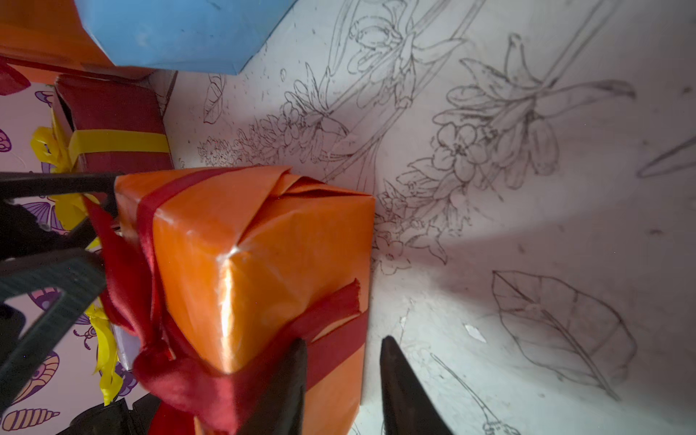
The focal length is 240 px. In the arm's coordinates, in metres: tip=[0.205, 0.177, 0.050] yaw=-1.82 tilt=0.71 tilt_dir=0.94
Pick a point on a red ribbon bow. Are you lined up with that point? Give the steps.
Red ribbon bow: pixel (331, 301)
Going straight down, the gripper lands at: (396, 300)
Offset right in the picture ≈ -0.011 m
Offset up in the picture ≈ 0.013 m
Picture right, in the arm's axes = (cos(yaw), sin(yaw)) = (cos(-1.82), sin(-1.82)) = (-0.247, -0.969)
Picture up, in the arm's axes = (-sin(yaw), cos(yaw)) = (0.969, -0.247)
Move = offset right · picture right + offset up · picture up = -0.011 · (-0.247, -0.969) + 0.013 · (0.969, -0.247) = (0.015, 0.007) m
Goal = tip + move = (0.205, 0.177) + (0.015, 0.007) = (0.220, 0.184) m
Distance to move = √(0.015² + 0.007²) = 0.017 m
Lined up (within 0.02 m)? 0.017 < 0.02, so yes
